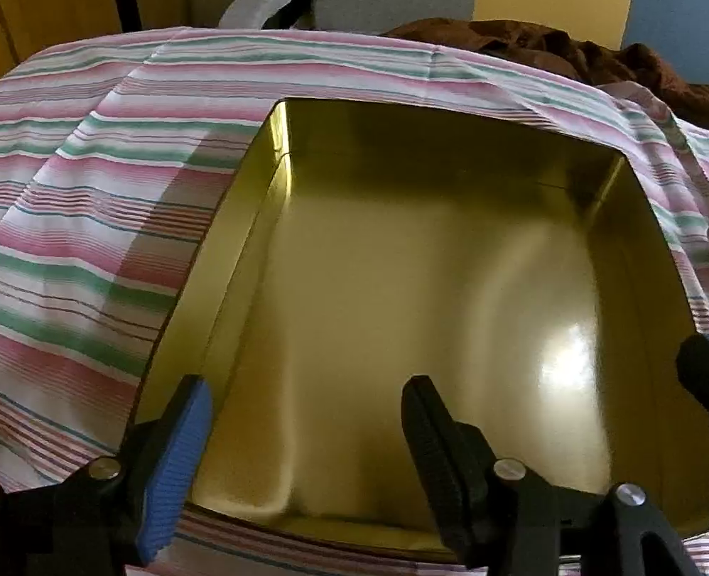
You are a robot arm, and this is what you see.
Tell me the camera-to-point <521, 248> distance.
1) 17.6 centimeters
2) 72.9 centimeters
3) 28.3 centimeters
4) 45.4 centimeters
3
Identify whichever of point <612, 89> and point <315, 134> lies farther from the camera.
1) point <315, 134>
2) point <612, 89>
2
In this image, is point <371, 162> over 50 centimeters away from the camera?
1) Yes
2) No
2
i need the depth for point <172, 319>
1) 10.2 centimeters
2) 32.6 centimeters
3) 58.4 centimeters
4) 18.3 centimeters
4
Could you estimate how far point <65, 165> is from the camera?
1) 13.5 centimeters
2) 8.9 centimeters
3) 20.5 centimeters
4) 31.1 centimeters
4
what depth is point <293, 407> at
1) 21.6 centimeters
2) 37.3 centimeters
1
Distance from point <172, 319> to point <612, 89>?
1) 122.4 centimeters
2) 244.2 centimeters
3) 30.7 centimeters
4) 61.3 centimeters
4
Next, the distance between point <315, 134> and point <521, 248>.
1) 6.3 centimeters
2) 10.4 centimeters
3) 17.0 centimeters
3
